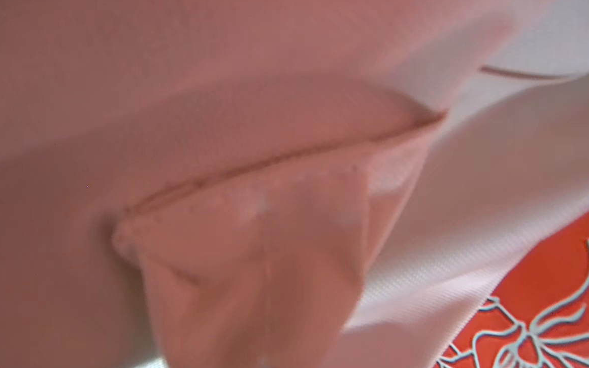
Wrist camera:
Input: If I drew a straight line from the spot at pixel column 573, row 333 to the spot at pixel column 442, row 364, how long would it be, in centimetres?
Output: Approximately 21.2 centimetres.
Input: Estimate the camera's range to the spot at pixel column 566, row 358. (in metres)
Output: Maybe 0.547 metres.
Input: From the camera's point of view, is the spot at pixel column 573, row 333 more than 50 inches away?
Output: no
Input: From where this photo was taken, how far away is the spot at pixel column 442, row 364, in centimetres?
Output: Roughly 67.8 centimetres.
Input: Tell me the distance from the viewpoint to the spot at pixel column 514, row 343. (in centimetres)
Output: Looks like 59.2 centimetres.
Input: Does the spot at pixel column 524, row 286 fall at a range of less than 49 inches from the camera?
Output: yes
